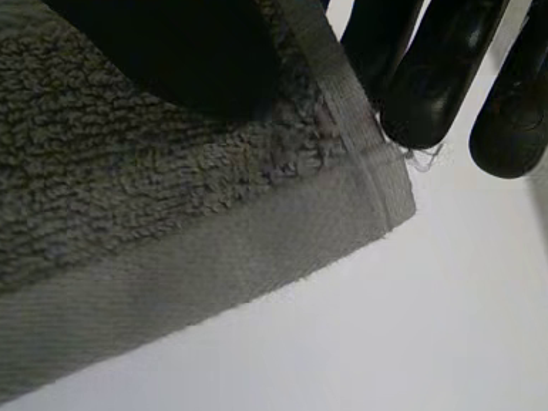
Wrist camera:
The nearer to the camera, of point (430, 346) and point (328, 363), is point (328, 363).
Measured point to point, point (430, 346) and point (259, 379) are 6 inches apart.
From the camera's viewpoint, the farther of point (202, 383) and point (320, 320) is point (320, 320).
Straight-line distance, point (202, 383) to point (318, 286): 3 inches.
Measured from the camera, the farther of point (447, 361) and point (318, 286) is point (447, 361).
